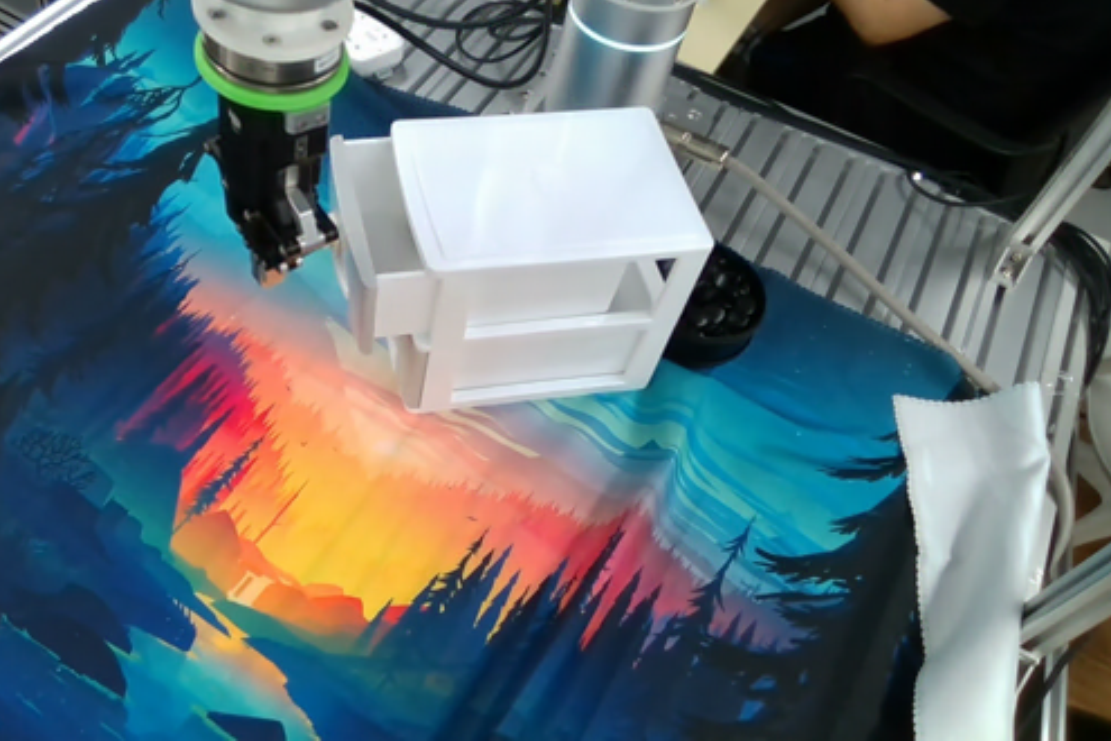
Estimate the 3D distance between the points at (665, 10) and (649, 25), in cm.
2.1
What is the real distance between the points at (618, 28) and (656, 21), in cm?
3.7
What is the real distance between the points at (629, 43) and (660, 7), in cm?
4.9
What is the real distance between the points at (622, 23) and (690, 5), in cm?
7.0
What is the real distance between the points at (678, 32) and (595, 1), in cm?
9.6
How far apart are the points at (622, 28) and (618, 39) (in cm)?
1.5
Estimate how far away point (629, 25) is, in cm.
100.8
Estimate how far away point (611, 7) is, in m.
1.002
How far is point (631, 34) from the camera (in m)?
1.016
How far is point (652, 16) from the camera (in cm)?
99.8
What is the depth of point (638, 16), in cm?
99.8
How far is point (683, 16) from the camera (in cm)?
101.6
